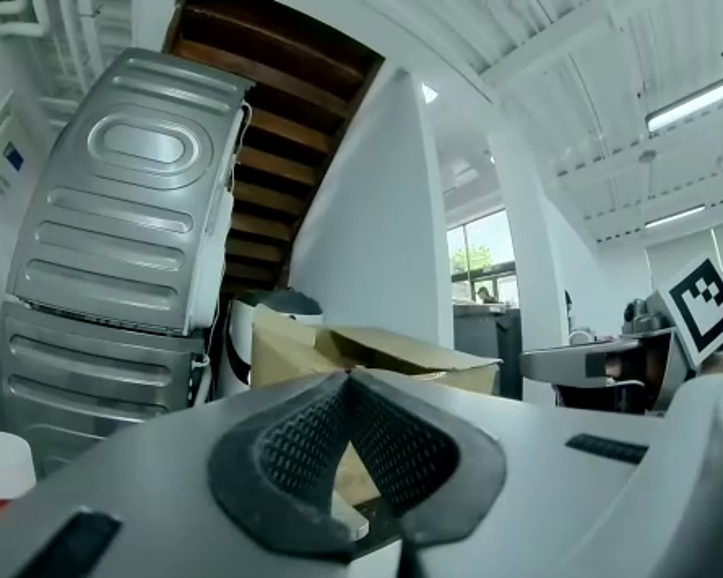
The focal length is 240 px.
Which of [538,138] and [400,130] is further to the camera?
[538,138]

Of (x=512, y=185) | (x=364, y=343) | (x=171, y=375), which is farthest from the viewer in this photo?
(x=512, y=185)

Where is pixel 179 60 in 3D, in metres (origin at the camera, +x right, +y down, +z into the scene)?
(-0.577, -0.718, 0.455)

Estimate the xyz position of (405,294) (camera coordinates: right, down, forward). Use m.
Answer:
(0.192, 0.026, 1.076)

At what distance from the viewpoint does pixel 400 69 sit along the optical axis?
1.21m

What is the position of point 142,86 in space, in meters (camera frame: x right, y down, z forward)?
(-0.633, -0.570, 0.400)

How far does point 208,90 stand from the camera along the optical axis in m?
0.52

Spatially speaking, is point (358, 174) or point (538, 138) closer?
point (358, 174)

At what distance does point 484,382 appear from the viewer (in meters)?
0.62

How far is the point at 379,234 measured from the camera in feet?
4.21

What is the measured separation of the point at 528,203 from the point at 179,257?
185.6 cm

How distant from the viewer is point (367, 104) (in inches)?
58.11

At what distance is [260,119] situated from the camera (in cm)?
124.1

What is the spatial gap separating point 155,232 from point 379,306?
974mm

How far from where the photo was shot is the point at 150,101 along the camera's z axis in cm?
42.2

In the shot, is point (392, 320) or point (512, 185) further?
point (512, 185)

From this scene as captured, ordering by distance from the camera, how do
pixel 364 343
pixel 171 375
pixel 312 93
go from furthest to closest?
pixel 312 93 > pixel 364 343 > pixel 171 375

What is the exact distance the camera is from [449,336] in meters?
0.94

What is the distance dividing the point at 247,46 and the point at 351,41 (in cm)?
62.9

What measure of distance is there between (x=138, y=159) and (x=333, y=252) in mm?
1323

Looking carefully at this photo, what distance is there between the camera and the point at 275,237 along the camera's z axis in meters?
1.96

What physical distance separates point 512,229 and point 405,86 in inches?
45.66

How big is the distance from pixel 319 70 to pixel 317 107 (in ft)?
0.78
